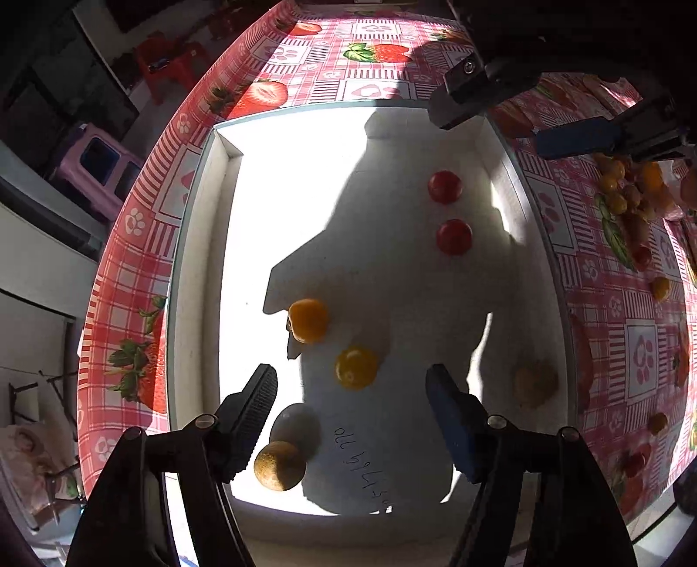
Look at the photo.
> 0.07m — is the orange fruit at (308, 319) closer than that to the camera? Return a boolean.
false
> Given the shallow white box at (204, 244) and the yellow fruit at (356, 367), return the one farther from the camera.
the shallow white box
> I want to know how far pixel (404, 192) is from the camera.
0.165m
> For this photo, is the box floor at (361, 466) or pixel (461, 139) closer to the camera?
the box floor at (361, 466)
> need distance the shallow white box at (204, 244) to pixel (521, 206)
0.205m
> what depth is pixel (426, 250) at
0.154m
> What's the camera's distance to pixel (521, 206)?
0.139m
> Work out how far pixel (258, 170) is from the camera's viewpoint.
0.177m
